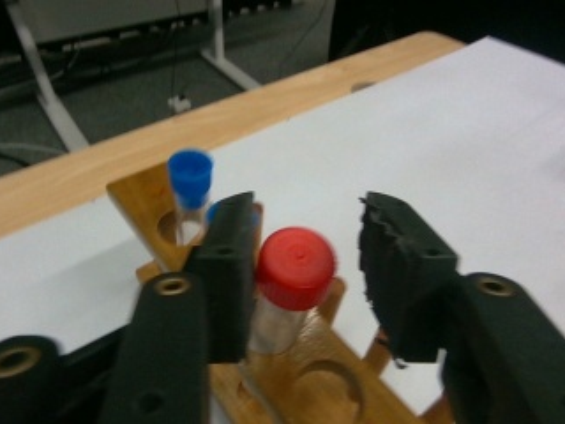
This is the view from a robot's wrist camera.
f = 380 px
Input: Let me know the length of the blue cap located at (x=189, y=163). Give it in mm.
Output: ~21 millimeters
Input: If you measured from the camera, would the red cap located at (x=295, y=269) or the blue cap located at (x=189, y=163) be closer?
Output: the red cap
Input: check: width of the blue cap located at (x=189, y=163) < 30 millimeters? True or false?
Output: true
